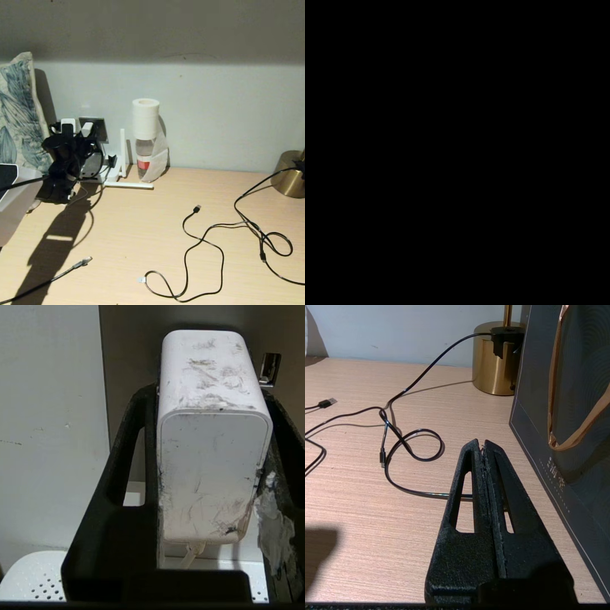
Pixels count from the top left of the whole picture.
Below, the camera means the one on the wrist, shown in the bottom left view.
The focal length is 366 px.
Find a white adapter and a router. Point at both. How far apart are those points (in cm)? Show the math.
White adapter: pixel (214, 430), depth ≈ 9.5 cm
Router: pixel (36, 577), depth ≈ 21.1 cm
Offset in the image plane ≈ 12.8 cm
Depth offset = 21.1 - 9.5 = 11.6 cm
Total distance = √(offset in the image plane² + depth offset²) = √(12.8² + 11.6²) = 17.3 cm
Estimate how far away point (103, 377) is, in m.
0.155
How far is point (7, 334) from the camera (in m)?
0.148
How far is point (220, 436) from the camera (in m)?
0.096
